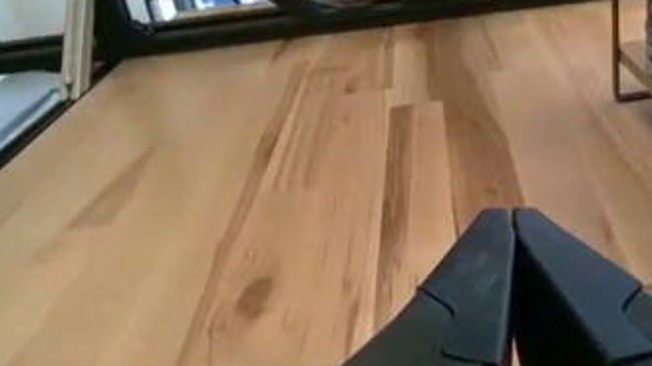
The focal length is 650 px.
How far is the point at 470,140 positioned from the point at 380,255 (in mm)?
138

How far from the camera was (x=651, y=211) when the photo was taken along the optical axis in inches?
13.73

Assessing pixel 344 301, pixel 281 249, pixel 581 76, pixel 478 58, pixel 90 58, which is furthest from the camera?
pixel 90 58

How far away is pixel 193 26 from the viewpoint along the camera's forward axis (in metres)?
0.792

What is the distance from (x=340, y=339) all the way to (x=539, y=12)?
49.4 cm

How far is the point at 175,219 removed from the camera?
1.491 ft

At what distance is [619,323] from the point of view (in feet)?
0.208

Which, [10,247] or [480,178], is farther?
[10,247]

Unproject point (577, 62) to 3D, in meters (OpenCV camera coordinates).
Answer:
(0.225, -0.108, 0.545)

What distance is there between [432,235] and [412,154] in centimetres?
10.2

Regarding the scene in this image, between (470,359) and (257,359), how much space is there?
0.913 ft

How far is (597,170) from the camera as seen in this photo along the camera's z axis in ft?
1.299

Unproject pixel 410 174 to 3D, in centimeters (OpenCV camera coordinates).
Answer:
(5.9, -0.6, 44.1)

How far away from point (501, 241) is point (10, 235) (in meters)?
0.456

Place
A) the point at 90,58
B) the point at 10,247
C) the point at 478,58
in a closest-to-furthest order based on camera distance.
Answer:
the point at 10,247
the point at 478,58
the point at 90,58

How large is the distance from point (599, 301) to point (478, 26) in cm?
64.5

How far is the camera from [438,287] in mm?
76

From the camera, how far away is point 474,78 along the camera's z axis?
22.01 inches

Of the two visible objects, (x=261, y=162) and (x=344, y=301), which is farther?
(x=261, y=162)

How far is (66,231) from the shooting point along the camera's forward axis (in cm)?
47.1

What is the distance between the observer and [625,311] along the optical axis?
66mm

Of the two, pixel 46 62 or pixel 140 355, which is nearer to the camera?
pixel 140 355

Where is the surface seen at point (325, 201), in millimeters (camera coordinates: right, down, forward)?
(2, 12, 434)
